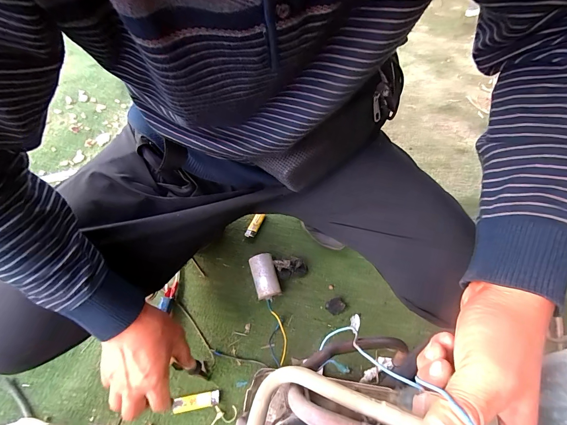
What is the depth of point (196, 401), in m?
0.557
